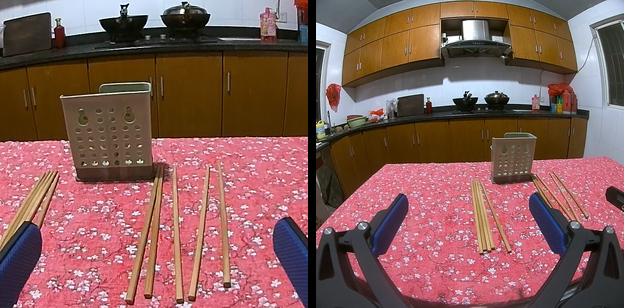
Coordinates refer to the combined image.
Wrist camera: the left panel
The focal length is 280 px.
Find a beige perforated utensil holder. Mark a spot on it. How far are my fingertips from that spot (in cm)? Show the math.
Where the fingertips would meet: at (160, 218), depth ≈ 12.9 cm
Beige perforated utensil holder: at (112, 135), depth ≈ 41.9 cm
Ahead = object depth - fingertip depth = 41.9 - 12.9 = 29.0 cm
Right of the fingertips ≈ -7.0 cm
Down from the fingertips ≈ -4.5 cm
Distance = √(ahead² + right² + down²) = √(29.0² + (-7.0)² + (-4.5)²) = 30.2 cm
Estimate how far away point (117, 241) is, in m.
0.312
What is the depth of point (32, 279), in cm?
25.1
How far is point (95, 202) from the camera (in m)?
0.389
